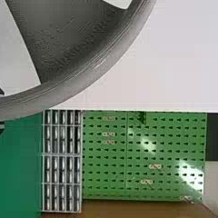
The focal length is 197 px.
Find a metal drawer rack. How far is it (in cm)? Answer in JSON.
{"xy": [62, 159], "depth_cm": 108.7}
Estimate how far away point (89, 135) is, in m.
1.238
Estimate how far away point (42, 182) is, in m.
1.091
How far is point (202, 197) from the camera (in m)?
1.220
